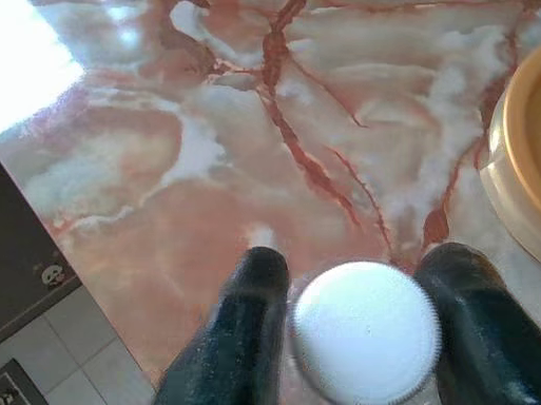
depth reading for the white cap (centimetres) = 8.1
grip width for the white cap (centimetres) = 2.8
